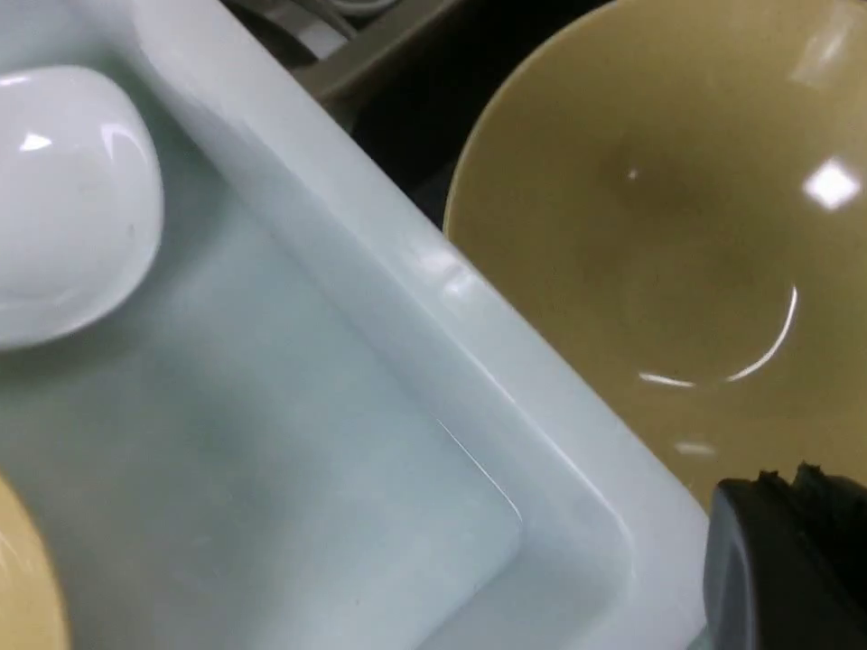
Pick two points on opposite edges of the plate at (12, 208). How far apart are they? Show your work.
Real span ≈ 12.6 cm
Edge pixels: (29, 69), (29, 346)
Span in pixels = 346 − 69 = 277 px
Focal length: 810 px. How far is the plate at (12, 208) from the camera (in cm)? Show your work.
Depth = focal length × real span ÷ span in pixels = 810 × 12.6 ÷ 277 = 36.8 cm
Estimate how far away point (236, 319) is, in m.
0.38
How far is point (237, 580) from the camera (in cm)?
35.0
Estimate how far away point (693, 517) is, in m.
0.21
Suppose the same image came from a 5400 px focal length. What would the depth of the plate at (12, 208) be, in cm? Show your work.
Depth = focal length × real span ÷ span in pixels = 5400 × 12.6 ÷ 277 = 245.6 cm
